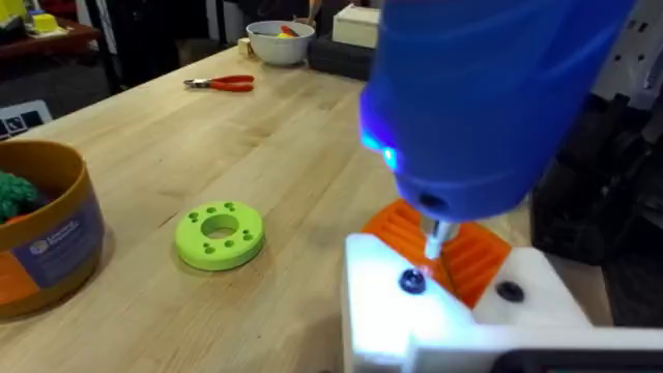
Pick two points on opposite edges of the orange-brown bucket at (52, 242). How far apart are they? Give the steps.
True size: about 14.6 cm
Edges: (51, 142), (51, 304)
Apparent size = 304 - 142 = 162 px
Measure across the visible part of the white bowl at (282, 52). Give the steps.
True size: about 12.4 cm
Edges: (251, 42), (308, 42)
Apparent size = 308 - 251 = 57 px
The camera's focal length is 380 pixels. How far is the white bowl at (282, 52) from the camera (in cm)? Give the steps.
Distance from the camera = focal length * true size / apparent size = 380 * 12.4 / 57 = 82.7 cm
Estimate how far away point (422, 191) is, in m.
0.09
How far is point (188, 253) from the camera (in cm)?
35.7
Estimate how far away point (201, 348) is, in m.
0.30
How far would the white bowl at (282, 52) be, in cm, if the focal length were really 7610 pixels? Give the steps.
Distance from the camera = focal length * true size / apparent size = 7610 * 12.4 / 57 = 1655.5 cm
